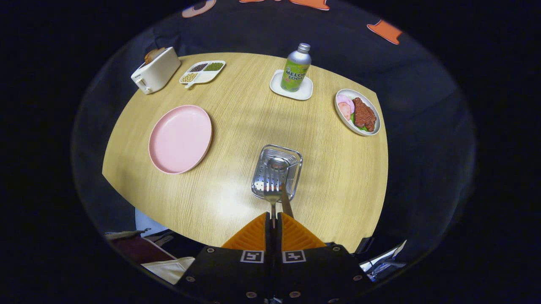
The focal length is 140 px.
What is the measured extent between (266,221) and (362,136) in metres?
0.430

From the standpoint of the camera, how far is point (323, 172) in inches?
13.38

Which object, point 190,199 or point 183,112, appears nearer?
point 190,199

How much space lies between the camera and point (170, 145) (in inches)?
11.81

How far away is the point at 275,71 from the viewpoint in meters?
0.403

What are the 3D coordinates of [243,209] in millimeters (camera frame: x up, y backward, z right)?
(-138, -297, -70)

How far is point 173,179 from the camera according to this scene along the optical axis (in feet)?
0.942

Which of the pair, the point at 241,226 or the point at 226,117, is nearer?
the point at 241,226

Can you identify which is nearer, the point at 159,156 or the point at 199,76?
the point at 159,156

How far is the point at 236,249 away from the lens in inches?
2.83

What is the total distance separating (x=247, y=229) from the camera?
0.332ft

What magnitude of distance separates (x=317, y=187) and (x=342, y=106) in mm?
297

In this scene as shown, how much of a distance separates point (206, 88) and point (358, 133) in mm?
511

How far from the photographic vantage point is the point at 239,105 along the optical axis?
1.170 feet

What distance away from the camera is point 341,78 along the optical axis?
442mm

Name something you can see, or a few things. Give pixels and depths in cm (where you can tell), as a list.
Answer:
- soda bottle [296,67]: 26.9 cm
- pink plate [181,139]: 30.9 cm
- white toaster [155,71]
- steel spoon [278,164]
- steel fork [272,192]
- wire cutlery holder [296,162]

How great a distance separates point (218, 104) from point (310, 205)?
1.316 ft

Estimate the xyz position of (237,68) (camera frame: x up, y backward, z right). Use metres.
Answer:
(0.372, -0.390, -0.129)
